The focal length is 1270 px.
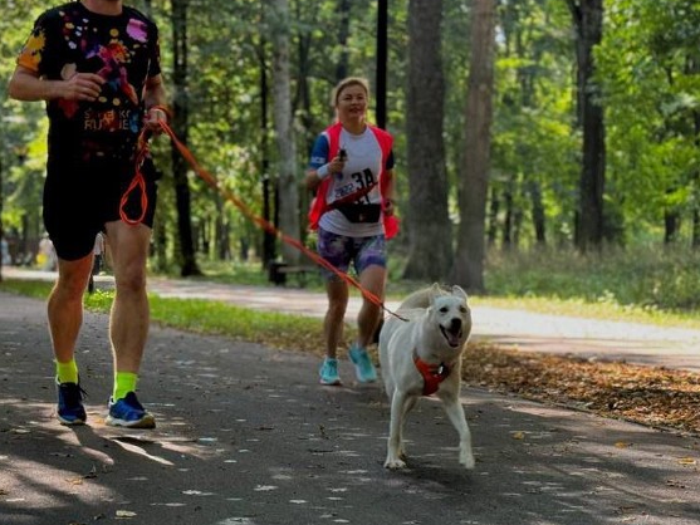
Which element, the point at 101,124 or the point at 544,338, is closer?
the point at 101,124

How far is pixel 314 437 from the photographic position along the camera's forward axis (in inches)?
290

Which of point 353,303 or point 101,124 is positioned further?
point 353,303

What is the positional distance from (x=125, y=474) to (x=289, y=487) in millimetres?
838

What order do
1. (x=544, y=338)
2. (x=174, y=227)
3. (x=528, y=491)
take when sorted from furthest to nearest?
(x=174, y=227), (x=544, y=338), (x=528, y=491)

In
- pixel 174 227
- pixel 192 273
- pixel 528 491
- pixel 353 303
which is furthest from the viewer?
pixel 174 227

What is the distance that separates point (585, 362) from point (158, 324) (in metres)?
7.24

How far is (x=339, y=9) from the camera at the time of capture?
148 ft

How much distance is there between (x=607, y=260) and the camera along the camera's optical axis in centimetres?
2737

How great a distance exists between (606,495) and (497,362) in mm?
5914

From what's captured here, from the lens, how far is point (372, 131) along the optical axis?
30.5 ft

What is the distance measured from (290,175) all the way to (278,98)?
2.17 metres

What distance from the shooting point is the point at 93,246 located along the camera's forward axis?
22.9ft

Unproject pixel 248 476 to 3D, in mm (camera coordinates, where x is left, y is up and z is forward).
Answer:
(500, -1052, 6212)

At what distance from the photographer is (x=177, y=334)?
15.4 meters

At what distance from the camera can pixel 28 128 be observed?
1773 inches

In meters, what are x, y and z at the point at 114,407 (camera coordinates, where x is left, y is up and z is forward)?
(1.33, -0.82, 7.16)

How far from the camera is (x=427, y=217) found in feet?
82.3

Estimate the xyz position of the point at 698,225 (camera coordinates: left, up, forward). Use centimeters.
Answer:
(-1167, 124, 4286)

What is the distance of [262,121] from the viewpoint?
40.9 meters

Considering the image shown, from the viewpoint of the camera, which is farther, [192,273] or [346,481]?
[192,273]

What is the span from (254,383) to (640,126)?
30.7 metres

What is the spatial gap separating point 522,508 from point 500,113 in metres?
42.7
